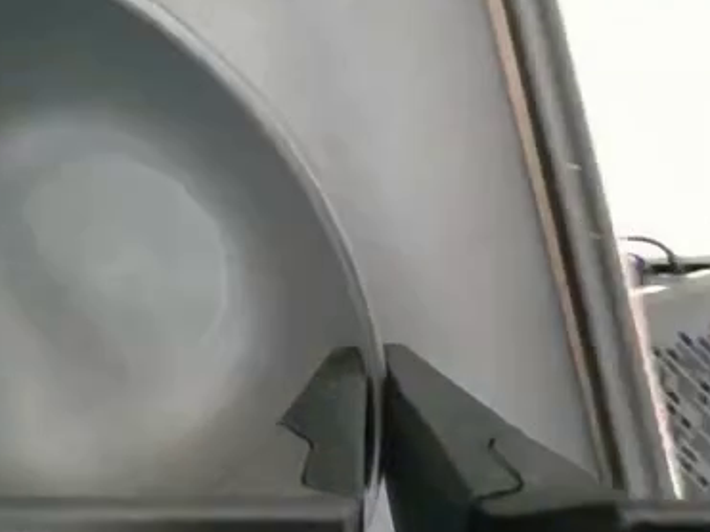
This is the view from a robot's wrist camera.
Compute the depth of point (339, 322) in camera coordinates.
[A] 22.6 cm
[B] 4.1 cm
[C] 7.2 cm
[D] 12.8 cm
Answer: D
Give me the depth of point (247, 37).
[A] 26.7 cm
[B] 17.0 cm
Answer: A
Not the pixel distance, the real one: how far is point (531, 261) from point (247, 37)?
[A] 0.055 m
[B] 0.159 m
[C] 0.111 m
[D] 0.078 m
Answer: B
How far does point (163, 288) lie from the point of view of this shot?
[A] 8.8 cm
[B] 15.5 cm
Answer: B
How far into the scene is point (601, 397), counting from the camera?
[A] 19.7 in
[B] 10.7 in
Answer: B
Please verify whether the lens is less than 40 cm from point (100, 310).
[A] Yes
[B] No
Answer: A
